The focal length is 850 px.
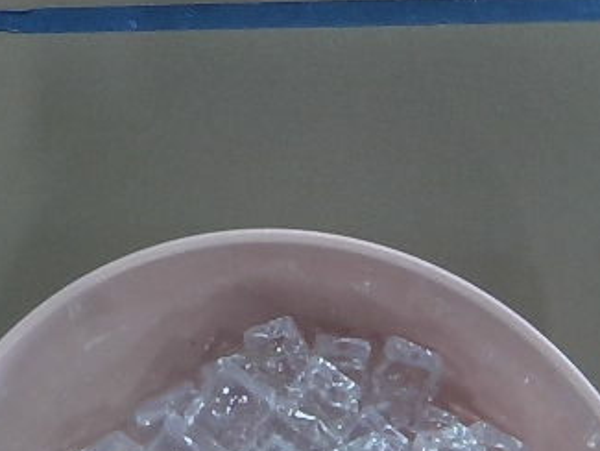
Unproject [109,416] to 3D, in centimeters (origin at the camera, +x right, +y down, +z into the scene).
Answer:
(-6.7, 6.7, 29.9)

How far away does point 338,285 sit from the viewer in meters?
0.26

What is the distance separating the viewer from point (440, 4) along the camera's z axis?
0.32m

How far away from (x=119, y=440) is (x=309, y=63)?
0.15 meters

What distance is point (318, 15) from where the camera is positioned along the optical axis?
0.32 metres

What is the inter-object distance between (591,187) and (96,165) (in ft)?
0.60

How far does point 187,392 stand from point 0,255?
0.311 feet

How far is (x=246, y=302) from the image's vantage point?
0.28 metres

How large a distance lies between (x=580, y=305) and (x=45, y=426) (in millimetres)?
192

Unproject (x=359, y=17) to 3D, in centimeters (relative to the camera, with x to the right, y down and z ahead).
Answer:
(2.2, -7.9, 32.2)

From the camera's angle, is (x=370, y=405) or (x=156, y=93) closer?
(x=370, y=405)

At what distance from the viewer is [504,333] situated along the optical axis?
232 mm

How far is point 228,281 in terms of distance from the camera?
261 millimetres

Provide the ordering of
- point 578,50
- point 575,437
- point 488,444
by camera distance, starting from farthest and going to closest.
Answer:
1. point 578,50
2. point 488,444
3. point 575,437

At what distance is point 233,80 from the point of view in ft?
1.06

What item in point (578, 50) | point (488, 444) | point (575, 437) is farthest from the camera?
point (578, 50)

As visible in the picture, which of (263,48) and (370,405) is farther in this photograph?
(263,48)

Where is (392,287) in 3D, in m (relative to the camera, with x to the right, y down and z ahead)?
(0.025, 0.017, 0.244)

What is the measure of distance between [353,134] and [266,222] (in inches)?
1.84

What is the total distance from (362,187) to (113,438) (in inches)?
4.99

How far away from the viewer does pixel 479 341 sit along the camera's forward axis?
9.78 inches

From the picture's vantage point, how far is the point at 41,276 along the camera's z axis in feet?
1.07

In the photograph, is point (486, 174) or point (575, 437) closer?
point (575, 437)
